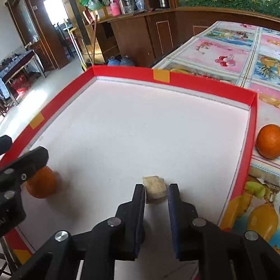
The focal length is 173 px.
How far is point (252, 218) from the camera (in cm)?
11.5
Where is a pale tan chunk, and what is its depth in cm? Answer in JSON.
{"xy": [155, 188], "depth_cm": 12.9}
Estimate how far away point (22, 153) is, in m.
0.190
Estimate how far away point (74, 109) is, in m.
0.232
